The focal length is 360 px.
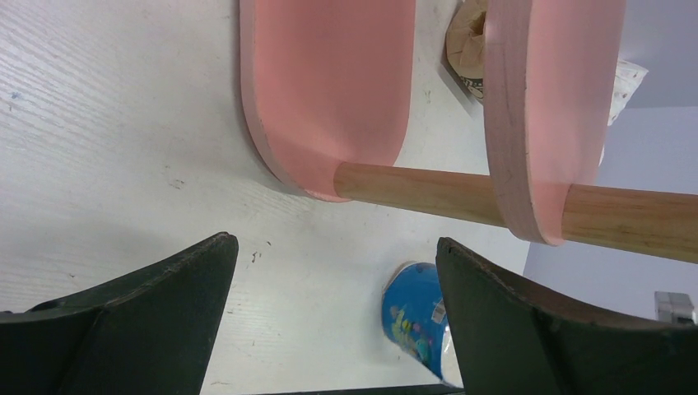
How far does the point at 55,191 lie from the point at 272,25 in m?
0.16

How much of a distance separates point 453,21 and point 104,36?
0.39 metres

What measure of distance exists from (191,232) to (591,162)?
25.4 centimetres

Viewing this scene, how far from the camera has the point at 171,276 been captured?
0.10m

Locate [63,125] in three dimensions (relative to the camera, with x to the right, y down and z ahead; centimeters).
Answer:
(-14.5, -3.9, 18.1)

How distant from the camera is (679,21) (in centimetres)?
58.7

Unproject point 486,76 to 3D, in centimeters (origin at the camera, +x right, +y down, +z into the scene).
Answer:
(4.9, -4.4, 12.5)

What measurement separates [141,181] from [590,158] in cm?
26.6

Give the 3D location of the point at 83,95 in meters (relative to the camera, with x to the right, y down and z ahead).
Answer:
(-0.139, -0.056, 0.185)

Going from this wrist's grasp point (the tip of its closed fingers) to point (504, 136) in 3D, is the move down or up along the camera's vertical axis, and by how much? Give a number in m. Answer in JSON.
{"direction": "up", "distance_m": 0.041}

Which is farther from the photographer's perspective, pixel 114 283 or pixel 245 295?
pixel 245 295

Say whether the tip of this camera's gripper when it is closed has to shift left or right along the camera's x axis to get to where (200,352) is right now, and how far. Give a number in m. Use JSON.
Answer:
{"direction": "left", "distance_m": 0.043}

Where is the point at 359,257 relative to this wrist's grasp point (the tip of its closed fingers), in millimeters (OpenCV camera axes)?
(18, 41, 224)

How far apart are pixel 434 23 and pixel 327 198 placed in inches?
10.77

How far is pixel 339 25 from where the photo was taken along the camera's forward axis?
0.28 meters

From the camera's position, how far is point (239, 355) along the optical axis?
280 millimetres

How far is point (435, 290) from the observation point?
38.1cm

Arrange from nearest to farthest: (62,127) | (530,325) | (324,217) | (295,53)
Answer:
(530,325) → (62,127) → (295,53) → (324,217)

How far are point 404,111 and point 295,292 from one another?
20.1cm

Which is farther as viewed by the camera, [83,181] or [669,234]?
[83,181]

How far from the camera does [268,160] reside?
0.25 m

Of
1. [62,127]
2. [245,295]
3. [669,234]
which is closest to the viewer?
[669,234]

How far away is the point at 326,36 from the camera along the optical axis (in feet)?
0.88

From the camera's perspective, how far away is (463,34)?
42.0 cm

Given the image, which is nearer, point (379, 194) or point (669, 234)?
point (669, 234)

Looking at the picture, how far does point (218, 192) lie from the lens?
0.25m

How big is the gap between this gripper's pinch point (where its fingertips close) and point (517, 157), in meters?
0.08
